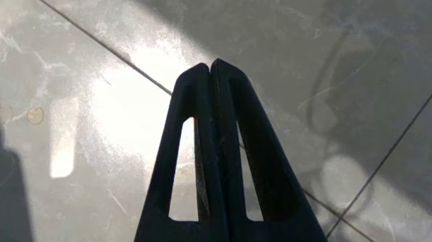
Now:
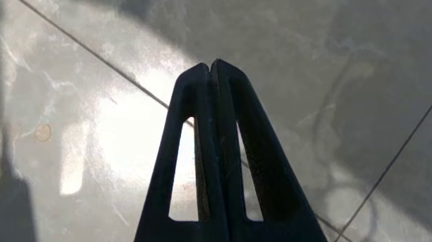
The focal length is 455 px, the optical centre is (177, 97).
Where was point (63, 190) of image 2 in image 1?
[57, 174]
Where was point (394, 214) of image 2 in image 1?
[396, 197]
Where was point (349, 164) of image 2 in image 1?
[350, 146]
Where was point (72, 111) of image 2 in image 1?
[65, 94]
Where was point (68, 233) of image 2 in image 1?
[62, 217]
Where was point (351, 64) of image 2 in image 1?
[354, 44]
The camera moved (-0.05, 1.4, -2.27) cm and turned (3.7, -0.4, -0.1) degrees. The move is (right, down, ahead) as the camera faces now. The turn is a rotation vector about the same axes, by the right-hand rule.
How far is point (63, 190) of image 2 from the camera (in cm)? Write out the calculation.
Match in image 1: (57, 174)
Lens distortion: small
With the camera's turn undone = (57, 174) rotated by (-3.7, 0.4, 0.1) degrees = (59, 204)
Parallax in y = 204 - 190 = 14 px
Pixels from centre = 204 - 97 = 107 px
Depth = (focal length · move down - pixels from centre · move ahead) / parallax = (455 · 1.4 - 107 · (-2.27)) / 14 = (637 - (-242.89)) / 14 = 879.89 / 14 = 62.8 cm
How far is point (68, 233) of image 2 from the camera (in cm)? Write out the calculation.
Match in image 1: (62, 217)
Lens distortion: small
With the camera's turn undone = (62, 217) rotated by (-3.7, 0.4, 0.1) degrees = (63, 249)
Parallax in y = 249 - 233 = 16 px
Pixels from centre = 249 - 97 = 152 px
Depth = (focal length · move down - pixels from centre · move ahead) / parallax = (455 · 1.4 - 152 · (-2.27)) / 16 = (637 - (-345.04)) / 16 = 982.04 / 16 = 61.4 cm
